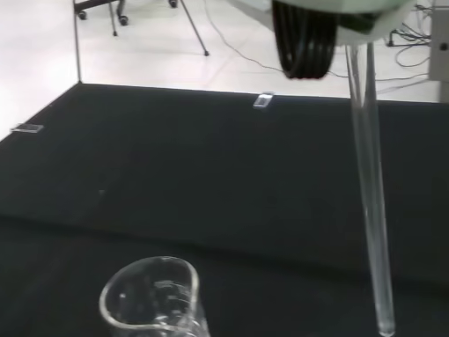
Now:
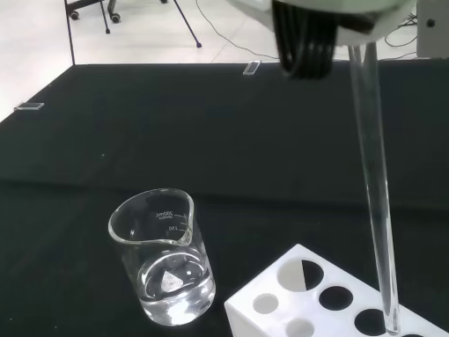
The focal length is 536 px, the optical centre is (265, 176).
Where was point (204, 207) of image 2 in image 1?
[207, 261]
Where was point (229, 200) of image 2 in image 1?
[234, 254]
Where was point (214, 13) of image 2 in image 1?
[223, 21]
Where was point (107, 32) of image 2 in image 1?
[115, 34]
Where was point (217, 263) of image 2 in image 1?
[217, 332]
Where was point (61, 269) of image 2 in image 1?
[47, 327]
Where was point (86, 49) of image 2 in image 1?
[93, 51]
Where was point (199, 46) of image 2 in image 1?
[207, 54]
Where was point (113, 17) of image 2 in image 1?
[121, 19]
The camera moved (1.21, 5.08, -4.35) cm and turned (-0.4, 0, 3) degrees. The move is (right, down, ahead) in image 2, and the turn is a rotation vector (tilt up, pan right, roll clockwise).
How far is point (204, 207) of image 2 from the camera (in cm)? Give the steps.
Match in image 1: (207, 261)
Lens distortion: small
Without the rotation = (207, 261) rotated by (0.4, 0, -3) degrees = (211, 260)
Parallax in y = 260 - 207 = 53 px
Pixels from centre = 260 - 176 = 84 px
Depth = (focal length · move down - pixels from centre · move ahead) / parallax = (536 · 5.08 - 84 · (-4.35)) / 53 = (2722.88 - (-365.4)) / 53 = 3088.28 / 53 = 58.3 cm
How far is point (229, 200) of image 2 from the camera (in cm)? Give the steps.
Match in image 1: (234, 254)
Lens distortion: small
Without the rotation = (234, 254) rotated by (0.4, 0, -3) degrees = (238, 252)
Parallax in y = 252 - 200 = 52 px
Pixels from centre = 252 - 176 = 76 px
Depth = (focal length · move down - pixels from centre · move ahead) / parallax = (536 · 5.08 - 76 · (-4.35)) / 52 = (2722.88 - (-330.6)) / 52 = 3053.48 / 52 = 58.7 cm
